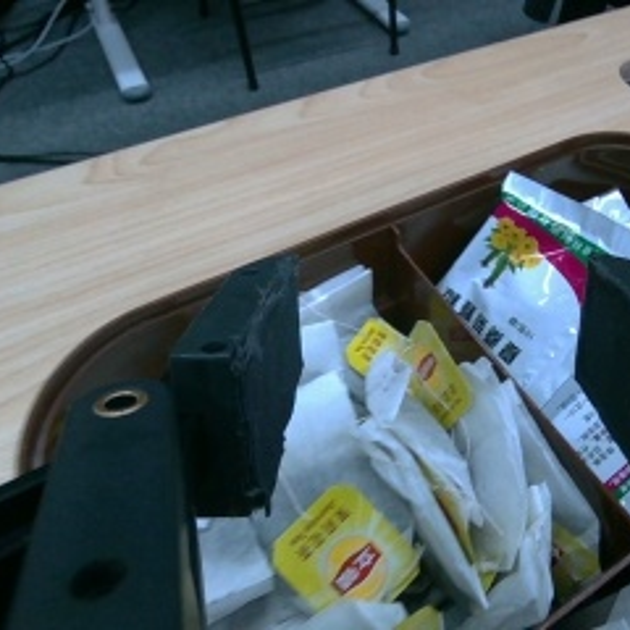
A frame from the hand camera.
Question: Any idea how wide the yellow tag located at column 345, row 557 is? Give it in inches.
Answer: Roughly 1.2 inches.

